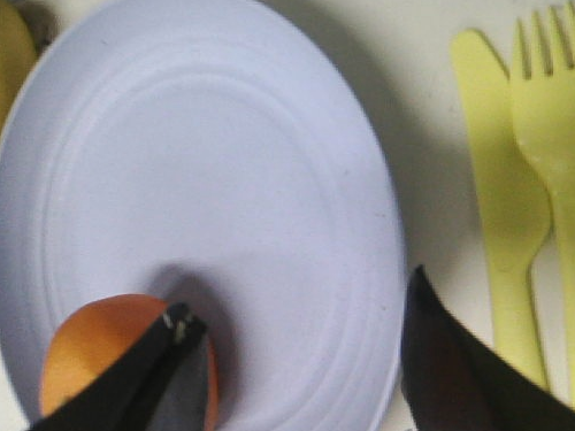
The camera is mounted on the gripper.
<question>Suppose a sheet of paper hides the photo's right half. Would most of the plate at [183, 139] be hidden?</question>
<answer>no</answer>
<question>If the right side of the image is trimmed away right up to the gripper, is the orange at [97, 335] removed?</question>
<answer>no</answer>
